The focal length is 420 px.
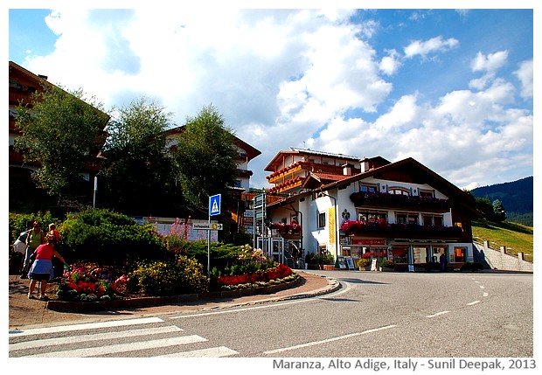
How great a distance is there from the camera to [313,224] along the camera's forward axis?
3491 centimetres

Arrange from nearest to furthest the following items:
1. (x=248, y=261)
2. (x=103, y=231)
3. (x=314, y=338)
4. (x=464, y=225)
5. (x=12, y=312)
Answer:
(x=314, y=338), (x=12, y=312), (x=103, y=231), (x=248, y=261), (x=464, y=225)

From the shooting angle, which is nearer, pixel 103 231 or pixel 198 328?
pixel 198 328

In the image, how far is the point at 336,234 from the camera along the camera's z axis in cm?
3139

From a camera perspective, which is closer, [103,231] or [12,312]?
[12,312]

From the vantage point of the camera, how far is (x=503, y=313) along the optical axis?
9477 mm

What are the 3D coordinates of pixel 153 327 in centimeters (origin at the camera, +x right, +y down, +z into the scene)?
(-225, 267, 808)

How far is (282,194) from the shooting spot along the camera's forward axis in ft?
141

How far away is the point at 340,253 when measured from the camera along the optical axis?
31.2 meters

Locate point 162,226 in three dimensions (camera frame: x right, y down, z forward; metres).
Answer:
(-5.67, 2.05, 22.03)

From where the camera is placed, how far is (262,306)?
10.6m

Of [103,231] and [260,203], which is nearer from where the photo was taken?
[103,231]

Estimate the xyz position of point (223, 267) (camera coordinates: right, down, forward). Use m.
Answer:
(-1.64, 2.77, 14.55)

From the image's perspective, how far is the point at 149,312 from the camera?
980 cm

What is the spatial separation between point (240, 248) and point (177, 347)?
995 cm

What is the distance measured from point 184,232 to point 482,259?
34.3m

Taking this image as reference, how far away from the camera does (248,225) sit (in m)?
25.2

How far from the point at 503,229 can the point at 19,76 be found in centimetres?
5963

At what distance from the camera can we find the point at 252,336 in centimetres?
718

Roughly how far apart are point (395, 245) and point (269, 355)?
30.2 metres

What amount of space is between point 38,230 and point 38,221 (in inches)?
86.7

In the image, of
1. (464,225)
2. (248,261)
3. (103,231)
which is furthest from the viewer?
(464,225)

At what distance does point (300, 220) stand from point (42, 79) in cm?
2296
